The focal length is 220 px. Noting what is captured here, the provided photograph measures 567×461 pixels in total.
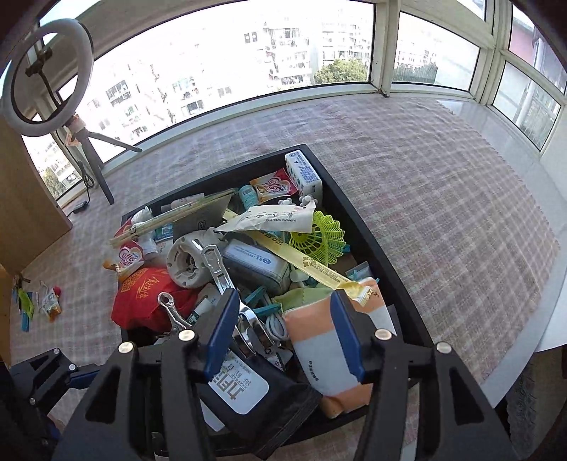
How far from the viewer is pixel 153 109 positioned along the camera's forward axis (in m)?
0.399

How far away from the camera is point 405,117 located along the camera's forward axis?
0.438 meters

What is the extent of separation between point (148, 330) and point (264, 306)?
0.144 metres

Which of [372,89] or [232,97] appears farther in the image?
[372,89]

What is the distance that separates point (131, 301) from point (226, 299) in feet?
0.523

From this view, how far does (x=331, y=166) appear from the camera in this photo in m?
0.351

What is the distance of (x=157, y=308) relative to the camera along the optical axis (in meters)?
0.171

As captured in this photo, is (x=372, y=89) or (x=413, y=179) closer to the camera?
(x=413, y=179)

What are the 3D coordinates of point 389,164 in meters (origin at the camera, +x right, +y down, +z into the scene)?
(0.190, -0.129, 0.346)

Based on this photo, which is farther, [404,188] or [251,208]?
[404,188]

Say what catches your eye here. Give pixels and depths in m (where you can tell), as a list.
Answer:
- small packet [51, 301]
- tripod [91, 152]
- black wipes pack [244, 386]: 0.146 m
- black square container [355, 217]: 0.238 m
- red pouch [142, 298]: 0.181 m

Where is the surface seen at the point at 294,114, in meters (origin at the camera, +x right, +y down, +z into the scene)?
(0.024, -0.286, 0.455)

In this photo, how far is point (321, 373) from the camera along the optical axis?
0.144m

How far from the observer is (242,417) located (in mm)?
127

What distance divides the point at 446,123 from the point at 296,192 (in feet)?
1.762

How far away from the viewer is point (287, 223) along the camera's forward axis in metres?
0.196

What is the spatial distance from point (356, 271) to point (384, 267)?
34mm

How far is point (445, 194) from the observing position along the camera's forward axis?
304 mm
